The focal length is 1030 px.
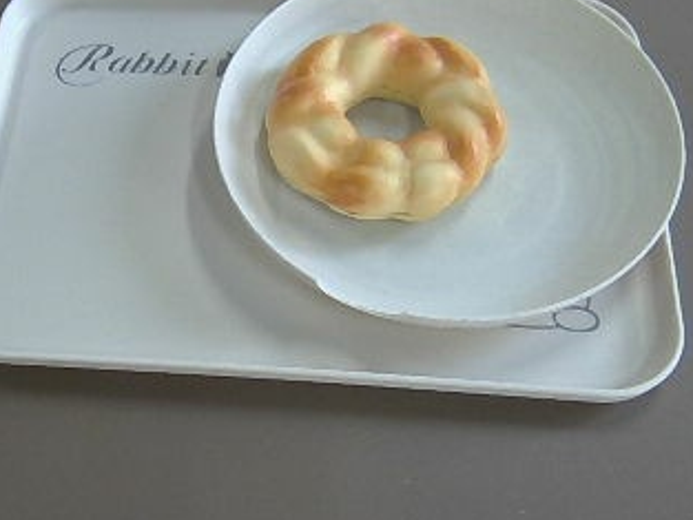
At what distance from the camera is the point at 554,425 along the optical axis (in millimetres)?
416

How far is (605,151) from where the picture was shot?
19.05 inches

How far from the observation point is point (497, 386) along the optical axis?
1.359ft

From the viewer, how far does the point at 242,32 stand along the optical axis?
524 millimetres

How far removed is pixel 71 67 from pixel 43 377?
0.17m

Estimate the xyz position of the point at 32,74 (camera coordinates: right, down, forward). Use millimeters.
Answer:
(-153, -91, 498)

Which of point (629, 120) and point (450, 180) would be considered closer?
point (450, 180)

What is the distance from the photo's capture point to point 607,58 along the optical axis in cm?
49.9

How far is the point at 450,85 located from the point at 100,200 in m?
0.16

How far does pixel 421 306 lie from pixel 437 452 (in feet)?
0.21

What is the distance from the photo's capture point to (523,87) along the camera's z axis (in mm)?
508

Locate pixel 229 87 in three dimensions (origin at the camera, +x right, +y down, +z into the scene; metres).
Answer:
(-0.053, -0.077, 0.470)

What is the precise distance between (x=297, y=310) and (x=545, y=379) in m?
0.10

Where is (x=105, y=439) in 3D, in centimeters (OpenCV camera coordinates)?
(-9.5, 7.1, 39.5)

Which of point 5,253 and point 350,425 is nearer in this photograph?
point 350,425

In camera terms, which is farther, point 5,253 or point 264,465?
point 5,253

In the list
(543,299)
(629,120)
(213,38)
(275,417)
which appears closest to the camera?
(275,417)

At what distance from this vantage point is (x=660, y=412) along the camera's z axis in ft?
1.39

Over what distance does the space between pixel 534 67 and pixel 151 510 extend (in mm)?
277

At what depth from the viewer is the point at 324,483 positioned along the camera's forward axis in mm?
393

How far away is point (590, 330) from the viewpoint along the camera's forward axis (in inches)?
17.32

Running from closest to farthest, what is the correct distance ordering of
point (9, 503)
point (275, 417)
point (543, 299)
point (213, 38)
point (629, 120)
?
point (9, 503) < point (275, 417) < point (543, 299) < point (629, 120) < point (213, 38)

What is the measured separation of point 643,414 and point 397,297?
0.351ft
